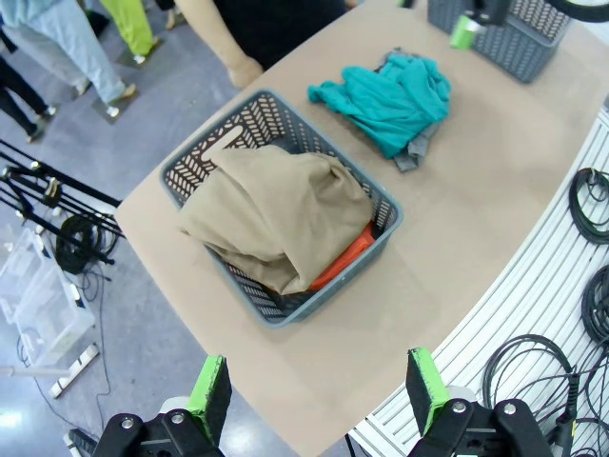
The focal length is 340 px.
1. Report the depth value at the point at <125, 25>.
around 168.8 centimetres
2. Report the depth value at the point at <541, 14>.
around 53.4 centimetres
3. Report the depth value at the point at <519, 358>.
around 57.7 centimetres
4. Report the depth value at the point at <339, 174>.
around 44.1 centimetres
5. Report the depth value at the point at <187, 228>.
around 42.4 centimetres
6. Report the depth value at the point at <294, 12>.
around 69.4 centimetres
